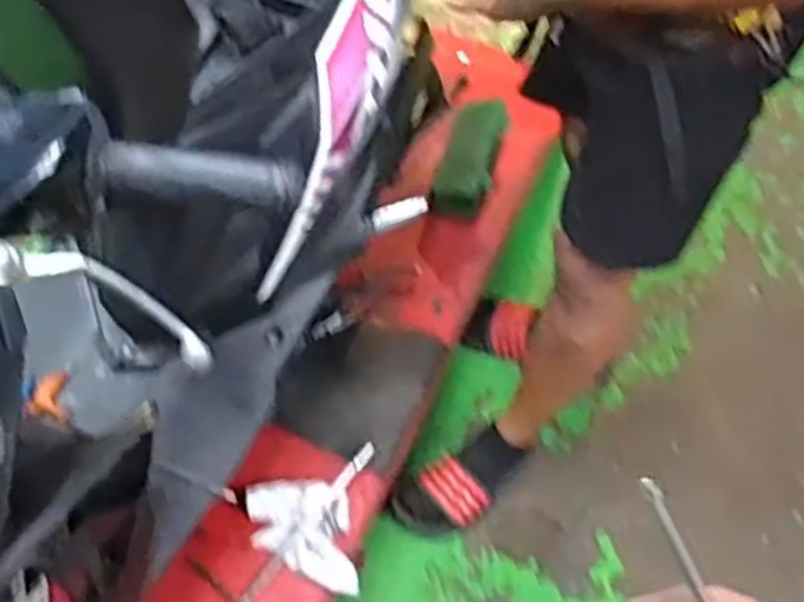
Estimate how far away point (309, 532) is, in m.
1.288
